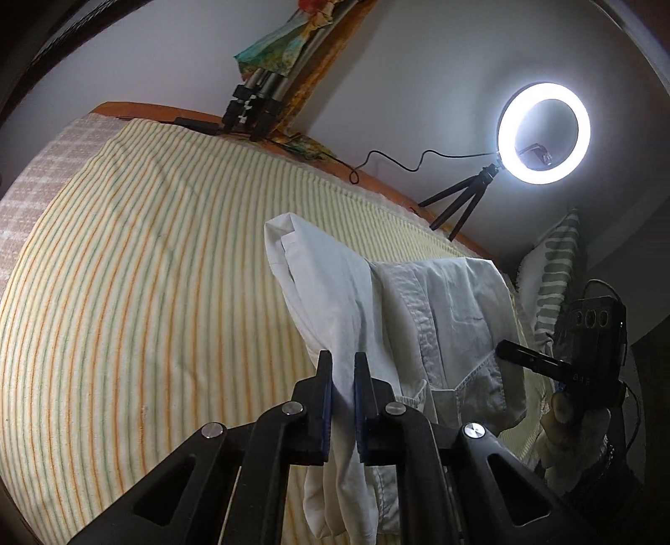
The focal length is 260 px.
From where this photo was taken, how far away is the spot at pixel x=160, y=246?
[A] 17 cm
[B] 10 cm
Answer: [A]
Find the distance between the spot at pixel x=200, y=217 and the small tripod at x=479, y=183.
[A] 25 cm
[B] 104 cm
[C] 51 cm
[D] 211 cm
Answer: [C]
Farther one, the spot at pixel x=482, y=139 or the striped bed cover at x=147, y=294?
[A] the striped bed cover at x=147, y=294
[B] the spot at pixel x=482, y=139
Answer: [B]
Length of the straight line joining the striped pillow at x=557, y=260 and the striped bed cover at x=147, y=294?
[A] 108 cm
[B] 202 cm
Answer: [A]
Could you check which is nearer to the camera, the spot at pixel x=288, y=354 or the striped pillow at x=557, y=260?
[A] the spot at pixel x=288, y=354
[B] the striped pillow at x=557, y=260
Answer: [A]
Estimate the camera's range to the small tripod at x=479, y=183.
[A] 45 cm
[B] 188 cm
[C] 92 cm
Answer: [A]
